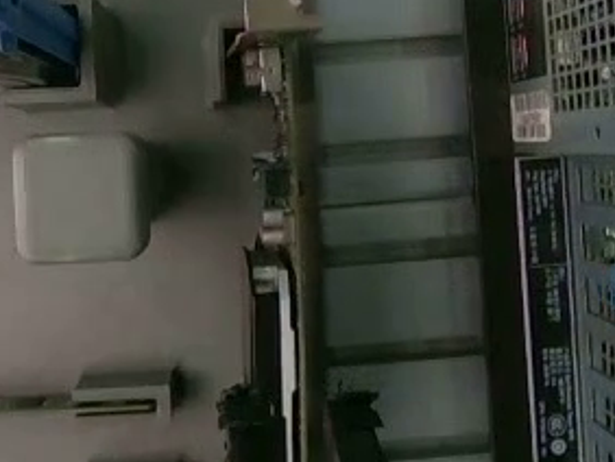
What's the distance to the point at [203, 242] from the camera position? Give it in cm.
33.0 cm.

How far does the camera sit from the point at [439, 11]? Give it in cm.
Estimated at 33.2 cm.

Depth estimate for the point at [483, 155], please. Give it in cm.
32.5 cm, roughly.

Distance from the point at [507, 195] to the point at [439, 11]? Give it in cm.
About 7.5 cm, straight-line.

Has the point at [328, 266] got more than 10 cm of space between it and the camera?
yes

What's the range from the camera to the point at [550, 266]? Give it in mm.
Roughly 329 mm.

